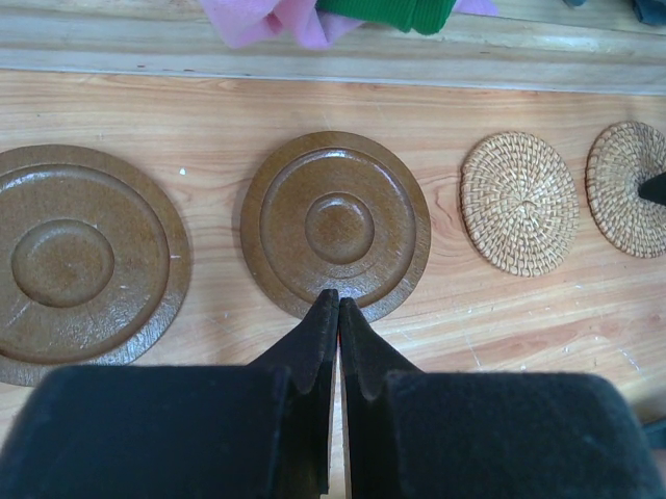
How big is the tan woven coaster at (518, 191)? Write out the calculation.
Real size ≈ 9.7 cm
Opposite edges: (519, 132), (519, 274)
Size in the image = 274 - 132 = 142 px
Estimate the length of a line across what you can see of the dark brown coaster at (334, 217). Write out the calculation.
Real size ≈ 10.8 cm
Opposite edges: (241, 220), (430, 230)
Size in the image = √((430 - 241)² + (230 - 220)²) = 189 px
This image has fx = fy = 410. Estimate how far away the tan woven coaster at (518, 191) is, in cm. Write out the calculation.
Distance from the camera = focal length · real size / size in the image = 410 · 9.7 / 142 = 28.0 cm
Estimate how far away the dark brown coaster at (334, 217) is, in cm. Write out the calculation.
Distance from the camera = focal length · real size / size in the image = 410 · 10.8 / 189 = 23.4 cm
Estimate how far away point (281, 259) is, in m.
0.215
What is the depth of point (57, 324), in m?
0.181
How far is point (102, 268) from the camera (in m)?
0.190
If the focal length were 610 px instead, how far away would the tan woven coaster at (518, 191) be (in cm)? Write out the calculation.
Distance from the camera = focal length · real size / size in the image = 610 · 9.7 / 142 = 41.7 cm
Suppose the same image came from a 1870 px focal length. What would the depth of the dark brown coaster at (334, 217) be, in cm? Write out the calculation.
Distance from the camera = focal length · real size / size in the image = 1870 · 10.8 / 189 = 106.9 cm
